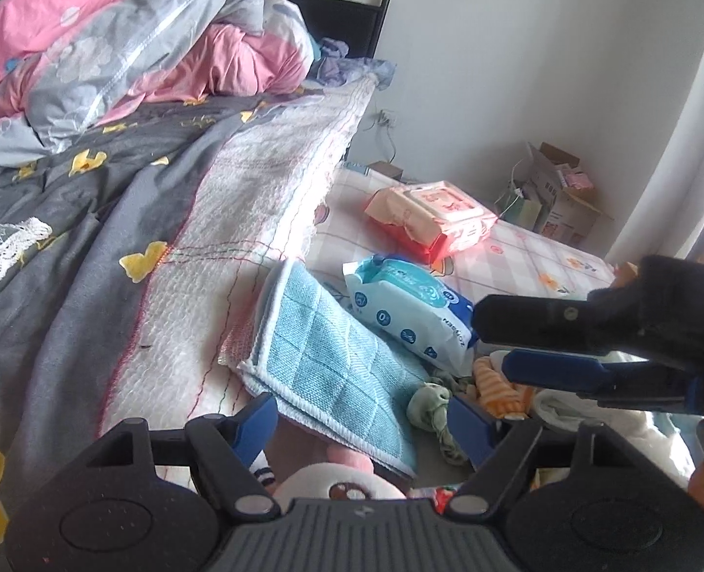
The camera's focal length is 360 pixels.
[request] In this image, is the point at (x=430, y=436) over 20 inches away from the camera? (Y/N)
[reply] N.
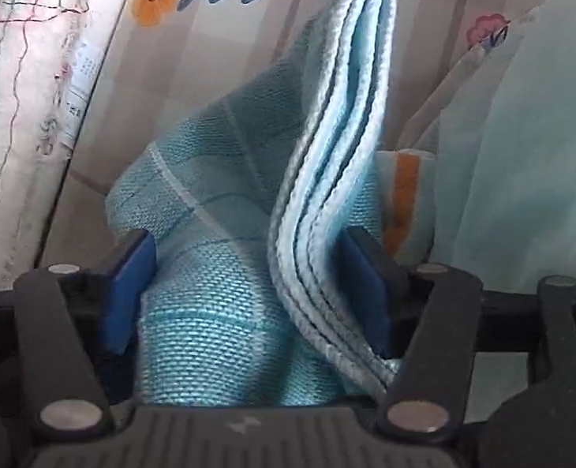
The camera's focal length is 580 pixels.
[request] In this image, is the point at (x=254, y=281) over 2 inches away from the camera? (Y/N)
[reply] Y.
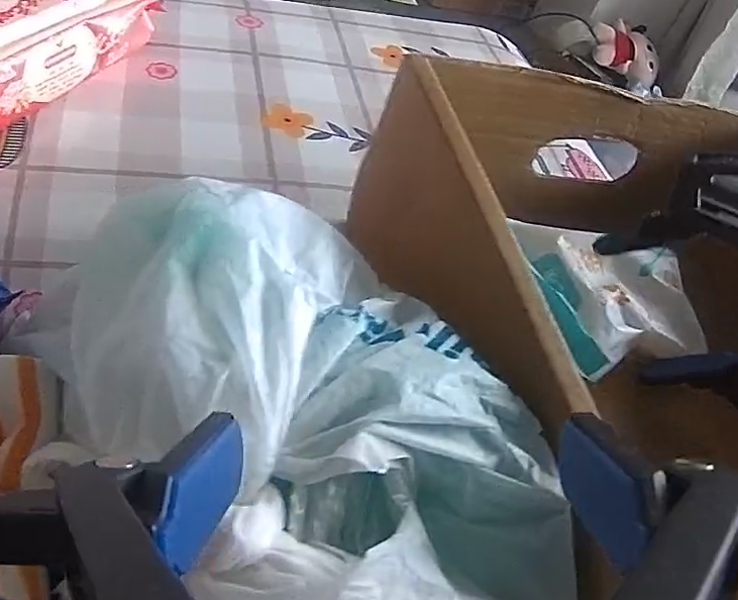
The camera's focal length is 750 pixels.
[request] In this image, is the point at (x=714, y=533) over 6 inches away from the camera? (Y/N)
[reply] N.
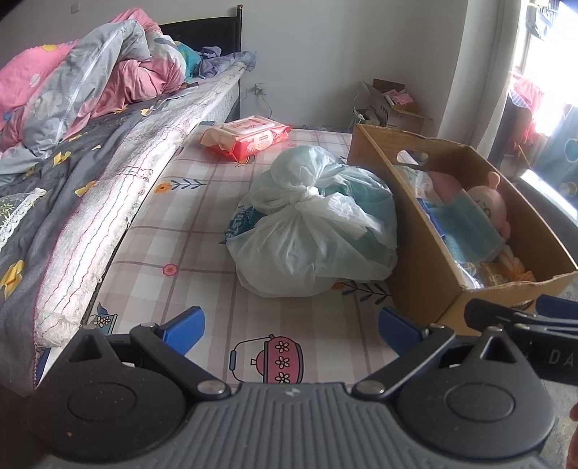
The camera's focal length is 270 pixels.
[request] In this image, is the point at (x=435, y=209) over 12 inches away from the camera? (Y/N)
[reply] Y.
